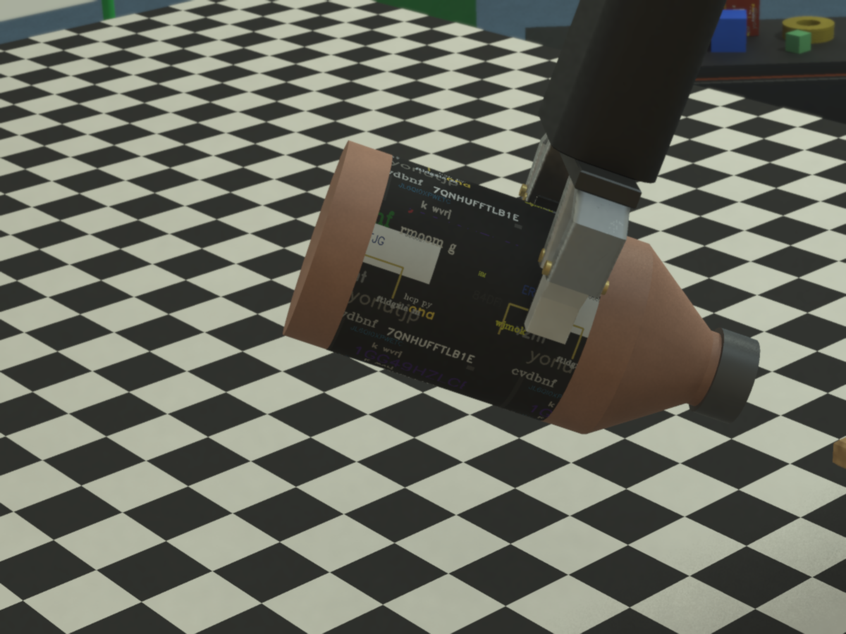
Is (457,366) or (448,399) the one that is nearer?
(457,366)

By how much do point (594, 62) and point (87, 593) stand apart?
27.4 centimetres

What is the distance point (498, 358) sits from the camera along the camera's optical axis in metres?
0.621

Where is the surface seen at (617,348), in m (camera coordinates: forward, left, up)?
(0.620, -0.062, -0.010)

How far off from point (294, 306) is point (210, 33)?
0.831 meters

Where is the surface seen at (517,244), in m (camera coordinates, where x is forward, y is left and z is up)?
(0.620, -0.030, 0.023)

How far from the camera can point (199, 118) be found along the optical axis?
1235 millimetres

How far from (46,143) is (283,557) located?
544 mm

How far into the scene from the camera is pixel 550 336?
23.86 inches

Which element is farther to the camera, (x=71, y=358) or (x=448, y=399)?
(x=71, y=358)

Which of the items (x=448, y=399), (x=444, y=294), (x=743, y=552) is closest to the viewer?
(x=444, y=294)

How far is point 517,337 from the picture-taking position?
0.618 m

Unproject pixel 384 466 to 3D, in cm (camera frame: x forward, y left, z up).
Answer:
(79.0, 1.6, -6.1)

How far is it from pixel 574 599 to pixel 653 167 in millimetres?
173

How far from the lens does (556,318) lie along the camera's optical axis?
60.3cm

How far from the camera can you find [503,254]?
0.617 m

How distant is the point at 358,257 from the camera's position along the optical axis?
61.0 centimetres

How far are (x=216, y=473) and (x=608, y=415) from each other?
21.5 cm

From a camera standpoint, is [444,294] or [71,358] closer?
[444,294]

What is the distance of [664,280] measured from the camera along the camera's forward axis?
0.635 m

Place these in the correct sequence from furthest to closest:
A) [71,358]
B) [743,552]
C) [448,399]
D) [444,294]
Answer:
[71,358], [448,399], [743,552], [444,294]

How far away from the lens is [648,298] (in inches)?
24.55
